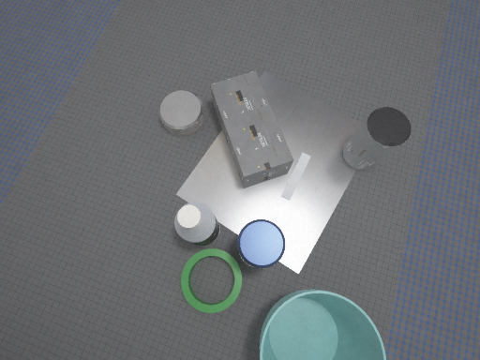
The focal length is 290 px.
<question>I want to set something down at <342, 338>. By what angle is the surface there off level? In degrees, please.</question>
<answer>72</answer>
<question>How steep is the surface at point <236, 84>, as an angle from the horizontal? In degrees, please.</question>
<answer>0</answer>
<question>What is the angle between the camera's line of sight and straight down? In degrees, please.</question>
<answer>16</answer>
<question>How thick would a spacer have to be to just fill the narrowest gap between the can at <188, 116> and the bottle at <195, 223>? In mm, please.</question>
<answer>158</answer>
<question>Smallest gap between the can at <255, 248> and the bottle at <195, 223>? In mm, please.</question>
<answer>38</answer>
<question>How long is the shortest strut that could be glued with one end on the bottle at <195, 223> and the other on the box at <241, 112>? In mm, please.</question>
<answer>75</answer>
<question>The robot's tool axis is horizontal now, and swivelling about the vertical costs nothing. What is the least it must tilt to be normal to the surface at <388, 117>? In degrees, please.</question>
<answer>90</answer>
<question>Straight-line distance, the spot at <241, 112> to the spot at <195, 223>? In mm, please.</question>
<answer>222</answer>
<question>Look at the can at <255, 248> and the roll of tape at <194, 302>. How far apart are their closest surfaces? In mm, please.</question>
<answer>10</answer>
